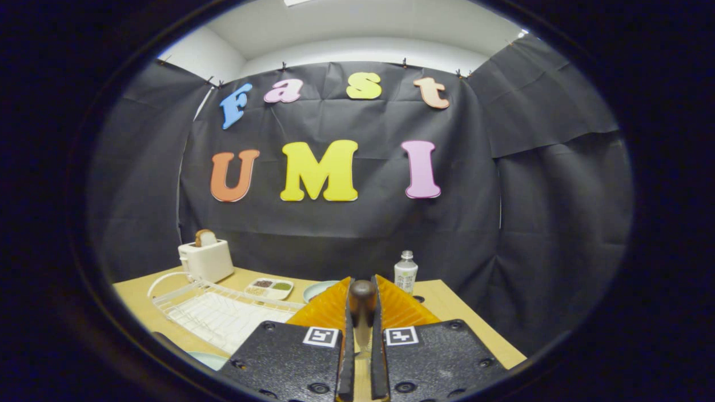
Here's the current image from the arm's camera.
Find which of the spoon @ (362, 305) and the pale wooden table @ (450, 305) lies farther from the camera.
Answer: pale wooden table
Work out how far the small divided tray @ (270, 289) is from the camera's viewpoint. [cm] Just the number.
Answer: 51.5
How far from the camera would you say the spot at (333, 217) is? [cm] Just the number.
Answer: 76.1
